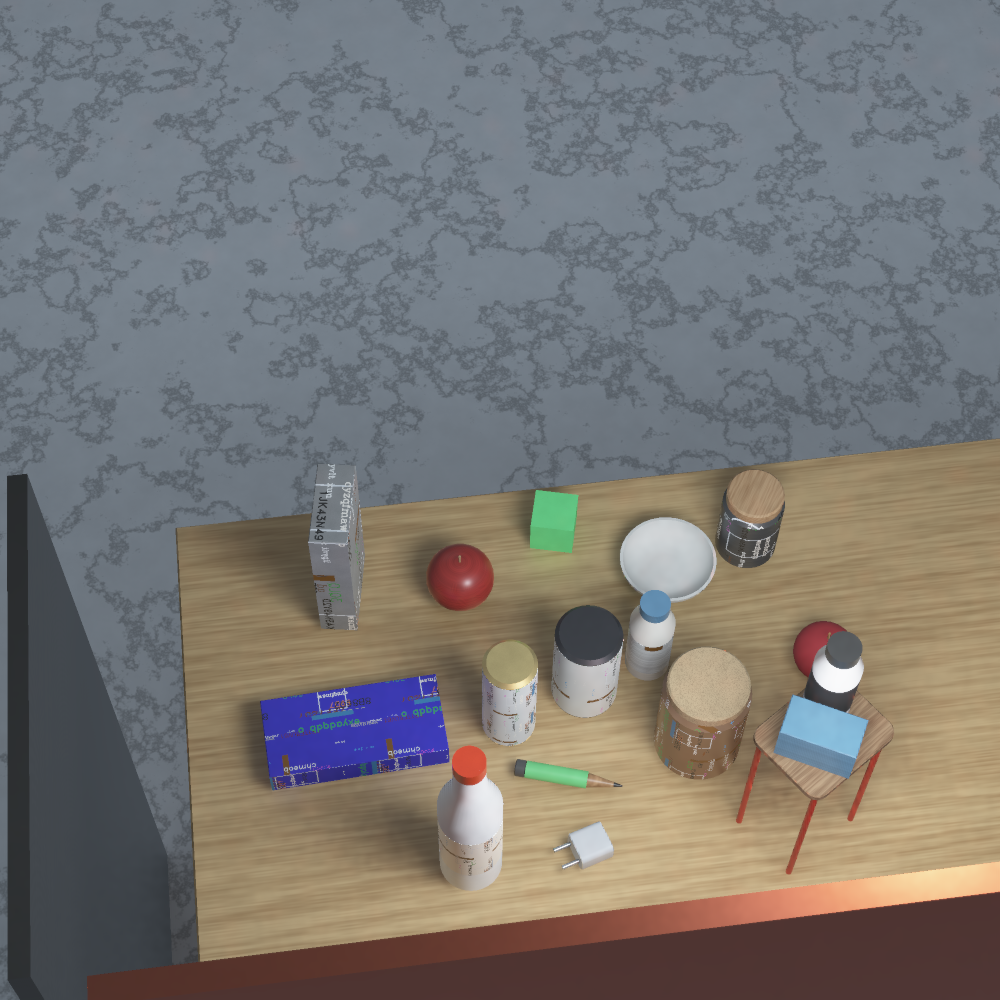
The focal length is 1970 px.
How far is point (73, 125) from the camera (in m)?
3.604
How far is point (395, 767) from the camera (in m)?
1.934
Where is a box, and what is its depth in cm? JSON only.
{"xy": [354, 732], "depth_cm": 192.9}
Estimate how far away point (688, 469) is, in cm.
321.7
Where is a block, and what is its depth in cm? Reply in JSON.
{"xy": [553, 521], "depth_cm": 204.3}
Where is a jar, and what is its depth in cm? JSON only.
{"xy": [750, 518], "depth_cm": 198.1}
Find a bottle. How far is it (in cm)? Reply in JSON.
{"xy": [470, 823], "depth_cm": 175.0}
